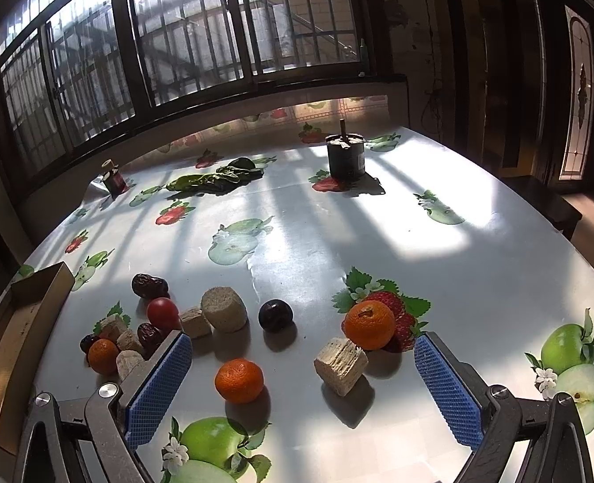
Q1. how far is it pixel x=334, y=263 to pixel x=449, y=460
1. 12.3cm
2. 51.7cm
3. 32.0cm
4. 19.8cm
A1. 4. 19.8cm

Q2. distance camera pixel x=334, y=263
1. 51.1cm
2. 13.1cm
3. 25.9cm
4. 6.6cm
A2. 3. 25.9cm

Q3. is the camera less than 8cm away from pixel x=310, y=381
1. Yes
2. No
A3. 2. No

